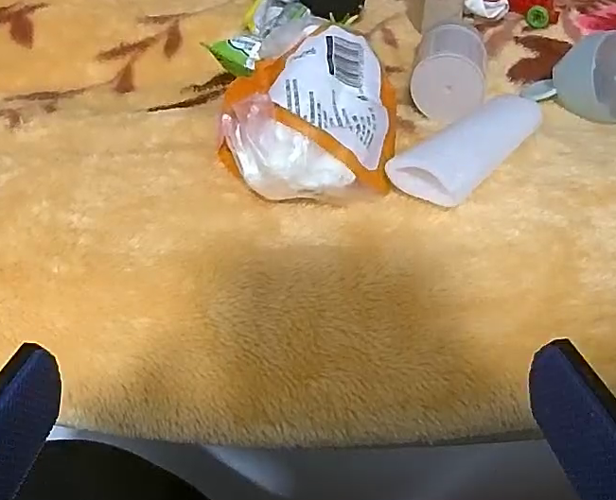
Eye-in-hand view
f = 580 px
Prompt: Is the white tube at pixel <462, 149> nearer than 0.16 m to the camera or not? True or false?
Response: False

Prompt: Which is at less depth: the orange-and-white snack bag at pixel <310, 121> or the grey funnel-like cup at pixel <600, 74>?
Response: The orange-and-white snack bag

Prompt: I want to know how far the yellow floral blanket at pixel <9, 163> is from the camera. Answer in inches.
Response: 10.7 in

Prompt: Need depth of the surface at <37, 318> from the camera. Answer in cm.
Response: 21.3 cm

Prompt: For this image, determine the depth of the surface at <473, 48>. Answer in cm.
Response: 34.3 cm

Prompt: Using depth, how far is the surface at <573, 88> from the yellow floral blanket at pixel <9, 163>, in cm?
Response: 35.1 cm

